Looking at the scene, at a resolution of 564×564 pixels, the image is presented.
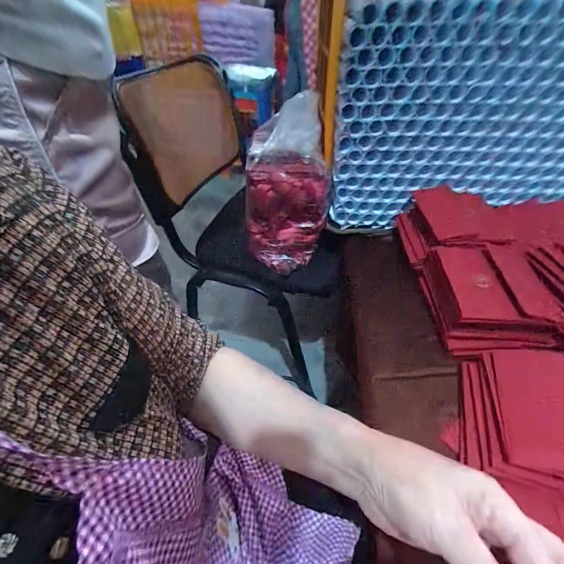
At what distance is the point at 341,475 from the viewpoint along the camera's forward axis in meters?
0.24

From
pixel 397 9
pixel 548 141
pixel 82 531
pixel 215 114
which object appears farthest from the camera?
pixel 215 114

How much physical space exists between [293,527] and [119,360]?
1.026 ft

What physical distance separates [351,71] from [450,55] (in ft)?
0.47

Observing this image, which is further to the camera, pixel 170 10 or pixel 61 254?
pixel 170 10

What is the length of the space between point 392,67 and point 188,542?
24.62 inches

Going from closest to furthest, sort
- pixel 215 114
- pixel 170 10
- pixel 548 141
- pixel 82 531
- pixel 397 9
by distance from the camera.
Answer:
pixel 82 531
pixel 397 9
pixel 548 141
pixel 215 114
pixel 170 10

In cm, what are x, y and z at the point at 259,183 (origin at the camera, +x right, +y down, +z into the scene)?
(-4.3, -19.0, 60.7)

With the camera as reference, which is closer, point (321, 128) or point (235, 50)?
point (321, 128)

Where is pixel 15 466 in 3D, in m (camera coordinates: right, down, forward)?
(-0.135, 0.093, 0.160)

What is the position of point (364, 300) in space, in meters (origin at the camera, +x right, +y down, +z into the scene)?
(0.186, 0.043, 0.712)

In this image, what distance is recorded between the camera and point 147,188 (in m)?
0.72

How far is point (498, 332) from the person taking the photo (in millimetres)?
440

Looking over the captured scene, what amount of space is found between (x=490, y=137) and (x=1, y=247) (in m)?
0.67

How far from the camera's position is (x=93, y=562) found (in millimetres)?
173

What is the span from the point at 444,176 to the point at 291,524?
0.60m

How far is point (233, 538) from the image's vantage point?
0.35 m

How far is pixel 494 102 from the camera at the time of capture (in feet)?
1.67

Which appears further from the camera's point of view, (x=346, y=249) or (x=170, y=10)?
(x=170, y=10)

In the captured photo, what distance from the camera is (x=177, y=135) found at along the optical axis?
134.5cm

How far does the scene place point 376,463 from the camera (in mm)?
219

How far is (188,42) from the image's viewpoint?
6.480 ft

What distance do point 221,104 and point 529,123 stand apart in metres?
0.90
